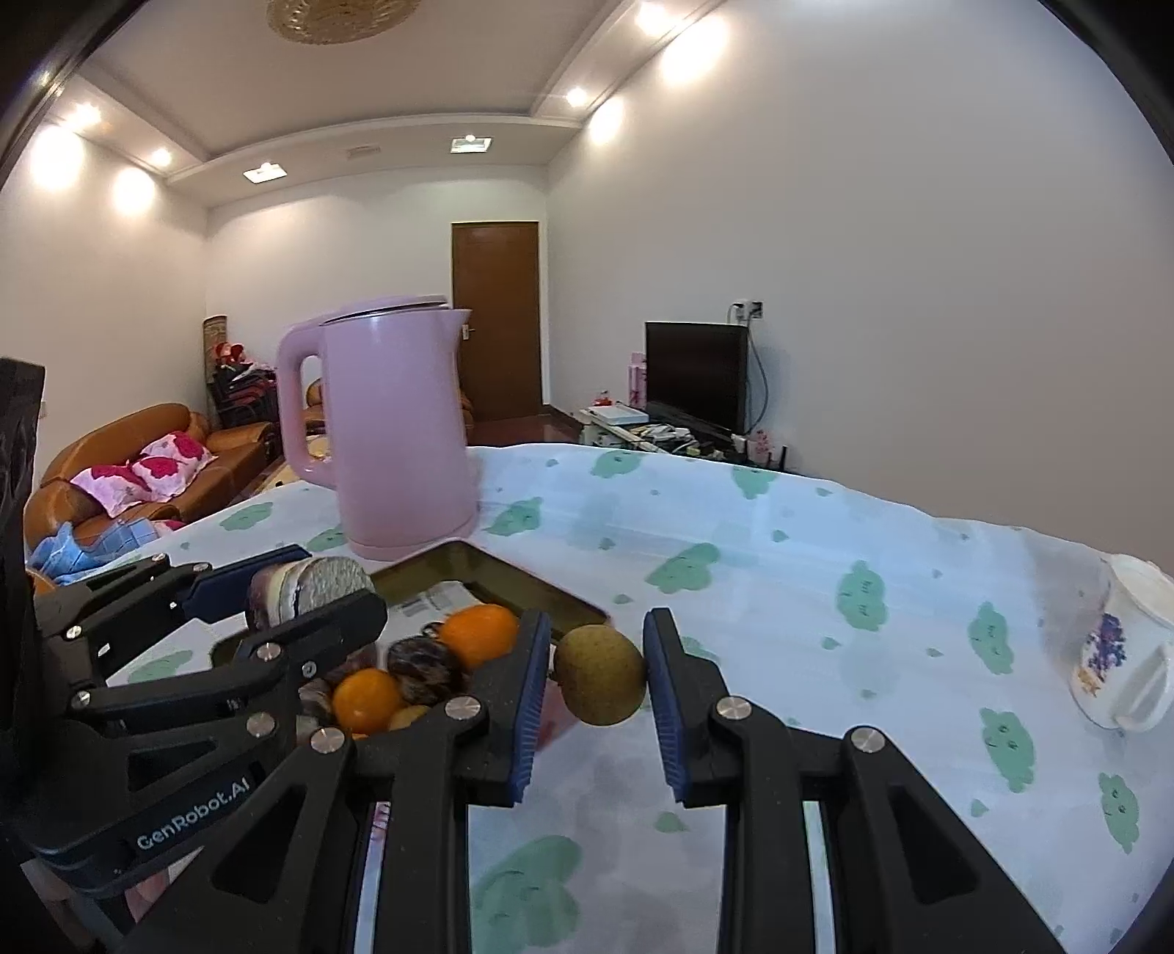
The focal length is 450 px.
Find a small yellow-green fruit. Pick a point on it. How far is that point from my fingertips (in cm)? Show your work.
Where the fingertips would meet: pixel (597, 630), depth: about 12.9 cm
Small yellow-green fruit: pixel (596, 664), depth: about 10.5 cm
Forward = object depth - fingertip depth = 10.5 - 12.9 = -2.4 cm
Right of the fingertips: about 0.0 cm
Down from the fingertips: about 0.2 cm
Total distance = sqrt(forward^2 + right^2 + down^2) = sqrt((-2.4)^2 + 0.0^2 + 0.2^2) = 2.4 cm
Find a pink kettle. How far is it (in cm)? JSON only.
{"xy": [397, 465], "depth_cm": 35.6}
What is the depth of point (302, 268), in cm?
315.9
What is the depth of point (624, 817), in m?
0.163
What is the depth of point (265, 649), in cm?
9.1
